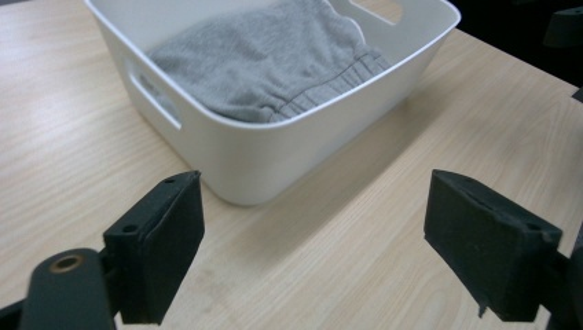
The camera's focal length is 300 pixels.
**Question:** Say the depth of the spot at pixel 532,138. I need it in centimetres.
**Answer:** 33.6 cm.

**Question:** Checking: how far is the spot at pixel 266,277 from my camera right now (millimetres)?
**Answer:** 199 mm.

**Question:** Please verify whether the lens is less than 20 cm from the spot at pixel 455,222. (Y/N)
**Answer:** Y.

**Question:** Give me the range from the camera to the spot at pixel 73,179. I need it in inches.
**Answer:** 8.8 in.

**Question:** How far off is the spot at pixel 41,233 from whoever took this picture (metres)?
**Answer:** 0.195 m.

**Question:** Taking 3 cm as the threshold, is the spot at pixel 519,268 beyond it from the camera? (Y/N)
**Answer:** Y.

